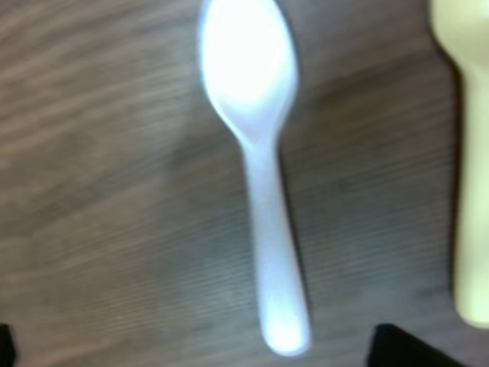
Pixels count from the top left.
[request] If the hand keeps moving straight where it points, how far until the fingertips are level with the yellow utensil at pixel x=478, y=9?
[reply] ~63 millimetres
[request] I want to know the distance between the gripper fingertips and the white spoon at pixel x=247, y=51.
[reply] ~101 millimetres
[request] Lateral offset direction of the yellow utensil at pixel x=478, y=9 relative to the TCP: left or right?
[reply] right
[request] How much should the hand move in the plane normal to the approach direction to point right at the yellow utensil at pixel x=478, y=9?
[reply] 90 millimetres right; 75 millimetres up
